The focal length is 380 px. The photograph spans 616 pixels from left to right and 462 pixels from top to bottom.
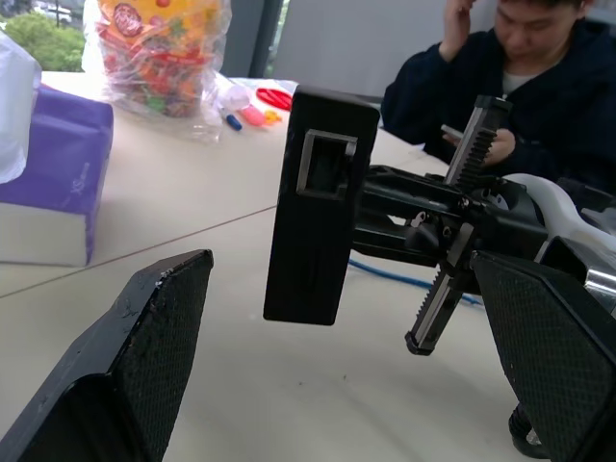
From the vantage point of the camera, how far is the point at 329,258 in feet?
0.390

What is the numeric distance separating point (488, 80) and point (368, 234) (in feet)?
2.958

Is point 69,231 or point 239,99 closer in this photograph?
point 69,231

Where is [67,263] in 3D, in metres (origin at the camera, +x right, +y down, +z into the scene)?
(-0.155, 0.019, 0.243)

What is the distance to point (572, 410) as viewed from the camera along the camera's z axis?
0.064m

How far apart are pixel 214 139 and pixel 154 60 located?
0.358 feet

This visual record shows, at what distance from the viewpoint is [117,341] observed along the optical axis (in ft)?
0.200

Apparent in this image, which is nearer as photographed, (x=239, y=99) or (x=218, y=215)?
(x=218, y=215)

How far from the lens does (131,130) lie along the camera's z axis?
415 millimetres

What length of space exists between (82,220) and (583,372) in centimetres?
24.9

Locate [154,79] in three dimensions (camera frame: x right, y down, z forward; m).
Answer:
(-0.162, -0.163, 0.398)

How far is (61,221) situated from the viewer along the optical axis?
0.225 metres

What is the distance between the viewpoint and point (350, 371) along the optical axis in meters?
0.252

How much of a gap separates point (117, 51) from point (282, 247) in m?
0.378

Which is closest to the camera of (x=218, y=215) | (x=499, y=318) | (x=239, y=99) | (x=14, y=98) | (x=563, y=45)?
(x=499, y=318)

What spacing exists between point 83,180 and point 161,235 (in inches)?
3.15

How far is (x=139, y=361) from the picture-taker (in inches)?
2.46

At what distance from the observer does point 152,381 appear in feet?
0.217

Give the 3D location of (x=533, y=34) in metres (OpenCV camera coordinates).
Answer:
(0.485, -0.429, 0.805)

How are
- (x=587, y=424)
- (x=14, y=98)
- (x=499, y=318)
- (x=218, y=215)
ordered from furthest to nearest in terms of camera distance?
1. (x=218, y=215)
2. (x=14, y=98)
3. (x=499, y=318)
4. (x=587, y=424)

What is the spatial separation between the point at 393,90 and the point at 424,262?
82.9cm

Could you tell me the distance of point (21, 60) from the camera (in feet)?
0.680

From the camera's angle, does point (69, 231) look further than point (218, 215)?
No
